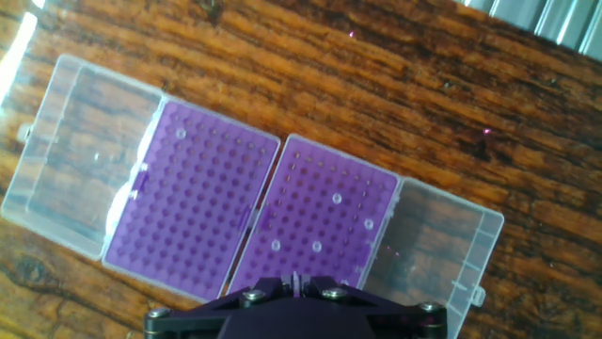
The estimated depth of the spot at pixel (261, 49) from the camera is 328 mm.
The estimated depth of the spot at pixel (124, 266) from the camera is 282 mm.
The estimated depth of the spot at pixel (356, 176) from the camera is 286 mm.
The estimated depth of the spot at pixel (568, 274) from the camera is 336 mm.
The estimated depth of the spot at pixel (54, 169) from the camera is 323 mm.
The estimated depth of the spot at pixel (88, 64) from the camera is 323 mm.
